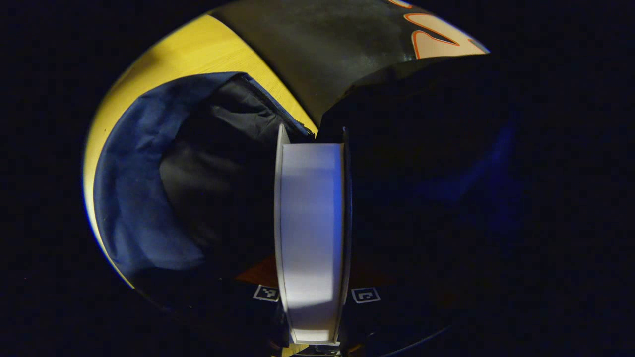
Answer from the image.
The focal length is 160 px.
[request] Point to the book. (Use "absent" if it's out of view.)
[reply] [311, 223]
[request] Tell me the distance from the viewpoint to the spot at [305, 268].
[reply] The depth is 0.061 meters.
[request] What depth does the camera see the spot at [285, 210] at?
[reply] The spot at [285, 210] sits about 0.063 meters away.
